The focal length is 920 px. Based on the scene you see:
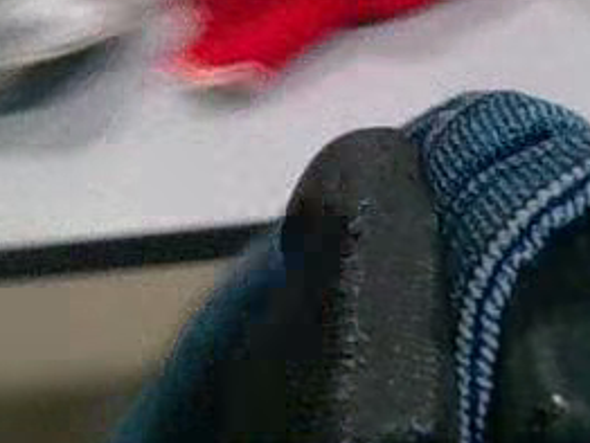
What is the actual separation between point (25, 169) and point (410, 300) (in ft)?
0.957

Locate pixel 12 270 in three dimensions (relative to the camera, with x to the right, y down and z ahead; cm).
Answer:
(-9.1, 1.5, 30.8)

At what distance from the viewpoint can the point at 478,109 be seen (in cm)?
8.7

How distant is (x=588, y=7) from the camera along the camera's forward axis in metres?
0.390

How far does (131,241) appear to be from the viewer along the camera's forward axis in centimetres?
30.6

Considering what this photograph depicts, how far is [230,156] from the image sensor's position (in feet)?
1.085

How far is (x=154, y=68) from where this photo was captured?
37.2 centimetres

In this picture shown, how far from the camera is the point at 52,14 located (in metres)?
0.318

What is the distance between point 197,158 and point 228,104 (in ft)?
0.106

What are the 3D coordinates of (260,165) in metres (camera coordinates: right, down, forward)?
(-0.012, -0.020, 0.325)

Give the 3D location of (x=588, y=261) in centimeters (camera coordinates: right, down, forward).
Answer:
(2.2, 0.3, 6.7)

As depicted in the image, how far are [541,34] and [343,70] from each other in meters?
0.087

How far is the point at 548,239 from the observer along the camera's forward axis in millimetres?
68

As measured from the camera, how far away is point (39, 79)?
1.179 ft

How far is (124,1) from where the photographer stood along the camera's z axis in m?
0.344
